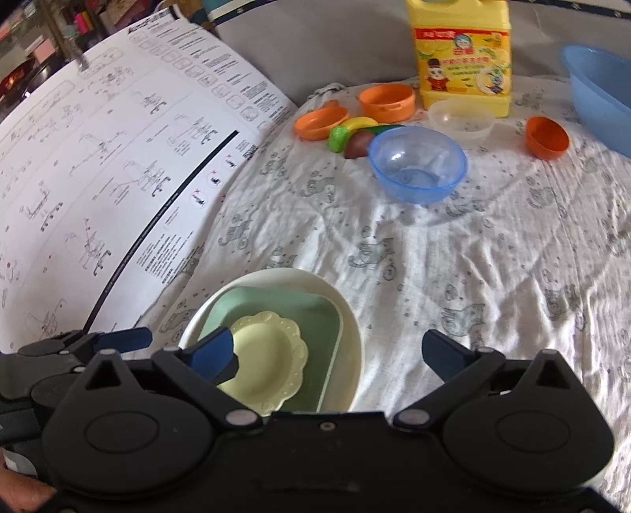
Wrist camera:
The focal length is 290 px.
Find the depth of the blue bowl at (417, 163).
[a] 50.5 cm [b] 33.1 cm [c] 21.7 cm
b
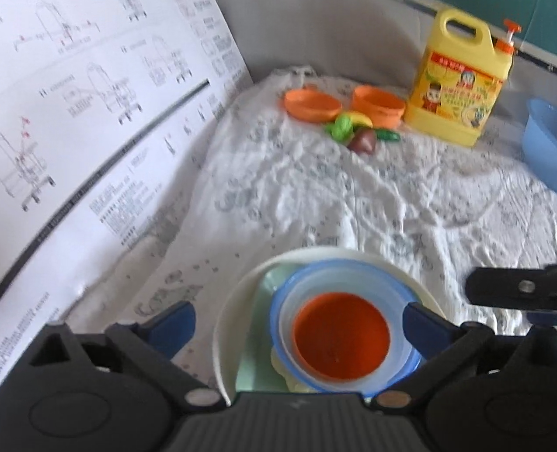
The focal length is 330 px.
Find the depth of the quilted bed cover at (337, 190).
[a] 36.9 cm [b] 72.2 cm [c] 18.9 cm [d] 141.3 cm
a
